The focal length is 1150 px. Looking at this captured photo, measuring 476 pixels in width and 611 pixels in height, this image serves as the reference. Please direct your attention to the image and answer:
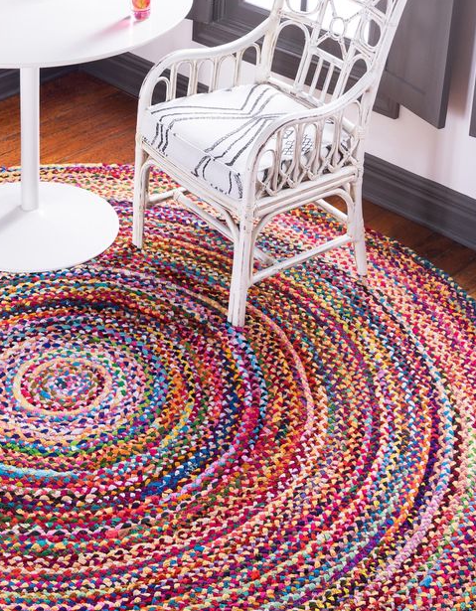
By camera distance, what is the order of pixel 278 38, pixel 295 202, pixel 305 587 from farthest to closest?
pixel 278 38 → pixel 295 202 → pixel 305 587

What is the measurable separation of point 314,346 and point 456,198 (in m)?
0.80

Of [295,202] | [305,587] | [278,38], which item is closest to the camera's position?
[305,587]

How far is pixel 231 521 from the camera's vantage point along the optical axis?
97.5 inches

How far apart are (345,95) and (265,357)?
0.70m

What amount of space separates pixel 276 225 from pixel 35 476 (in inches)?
49.9

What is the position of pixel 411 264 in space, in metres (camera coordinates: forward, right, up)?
(3.38, 0.51, 0.12)

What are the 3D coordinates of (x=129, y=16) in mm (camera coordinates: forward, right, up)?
(3033, -285, 762)

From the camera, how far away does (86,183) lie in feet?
12.0

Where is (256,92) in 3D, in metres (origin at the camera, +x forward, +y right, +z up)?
(3.20, 0.05, 0.59)

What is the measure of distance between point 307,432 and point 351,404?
16 centimetres

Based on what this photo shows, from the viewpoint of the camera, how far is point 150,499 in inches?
99.2

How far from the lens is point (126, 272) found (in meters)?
3.25

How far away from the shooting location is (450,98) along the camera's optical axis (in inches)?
133

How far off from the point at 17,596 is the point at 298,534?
61cm

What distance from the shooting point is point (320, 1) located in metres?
3.19

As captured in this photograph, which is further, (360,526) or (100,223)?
(100,223)

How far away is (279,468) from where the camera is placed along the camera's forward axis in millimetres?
2624

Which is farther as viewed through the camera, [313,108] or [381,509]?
[313,108]

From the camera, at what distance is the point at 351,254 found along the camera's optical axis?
339cm

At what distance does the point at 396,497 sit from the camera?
2568 millimetres

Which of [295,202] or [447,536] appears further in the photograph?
[295,202]

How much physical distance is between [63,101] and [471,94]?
160cm
